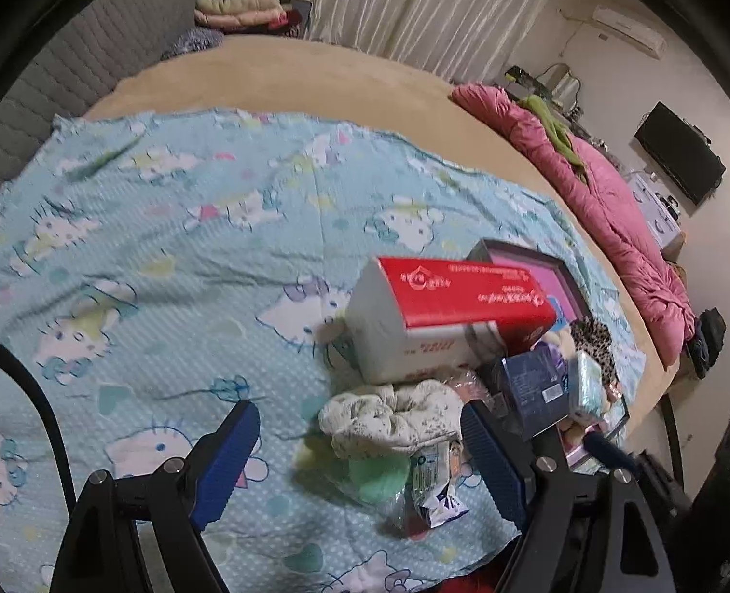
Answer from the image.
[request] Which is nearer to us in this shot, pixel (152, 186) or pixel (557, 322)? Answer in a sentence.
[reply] Pixel (152, 186) and pixel (557, 322) differ in depth, and the closer of them is pixel (152, 186).
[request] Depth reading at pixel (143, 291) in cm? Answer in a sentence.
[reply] From the viewpoint of this photo, pixel (143, 291) is 20.6 centimetres away.
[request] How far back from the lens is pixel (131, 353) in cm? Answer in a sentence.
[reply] Pixel (131, 353) has a depth from the camera of 17.5 centimetres.
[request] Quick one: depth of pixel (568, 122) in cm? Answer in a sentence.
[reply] The distance from the camera to pixel (568, 122) is 193.9 centimetres.
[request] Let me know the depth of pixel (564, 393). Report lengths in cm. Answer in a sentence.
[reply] The depth of pixel (564, 393) is 22.7 centimetres.
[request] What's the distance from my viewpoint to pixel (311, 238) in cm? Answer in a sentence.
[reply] Looking through the camera, pixel (311, 238) is about 31.5 centimetres away.
